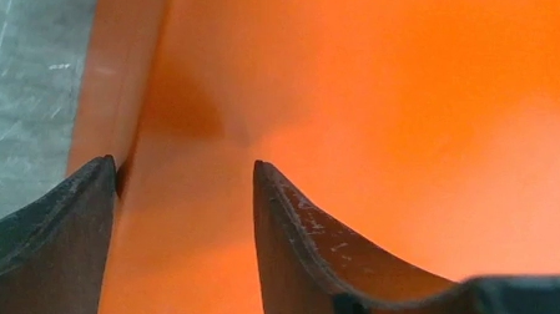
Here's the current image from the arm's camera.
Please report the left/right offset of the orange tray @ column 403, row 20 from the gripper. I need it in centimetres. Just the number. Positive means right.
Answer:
+6.4
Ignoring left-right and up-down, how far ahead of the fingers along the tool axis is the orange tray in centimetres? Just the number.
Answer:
4.0
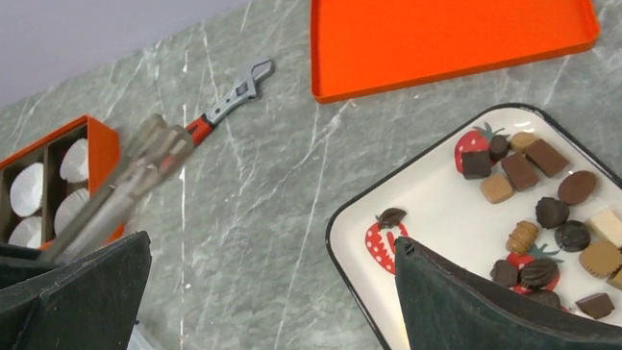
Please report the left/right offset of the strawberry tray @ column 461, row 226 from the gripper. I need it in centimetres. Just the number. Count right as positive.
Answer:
+18.7
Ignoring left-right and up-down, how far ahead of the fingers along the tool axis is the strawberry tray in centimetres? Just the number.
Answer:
16.7
